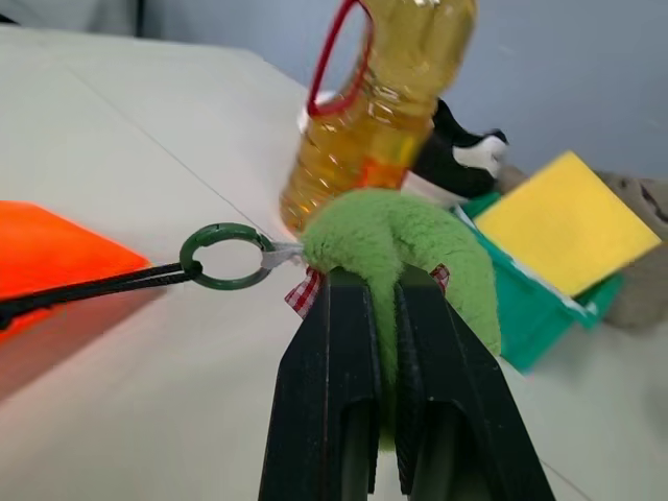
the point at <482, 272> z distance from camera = 4.1 inches
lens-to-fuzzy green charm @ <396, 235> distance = 4.0 inches
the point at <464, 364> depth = 2.5 inches
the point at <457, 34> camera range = 11.3 inches
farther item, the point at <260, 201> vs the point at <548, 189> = The point at <260, 201>
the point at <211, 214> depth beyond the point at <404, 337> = 11.5 inches
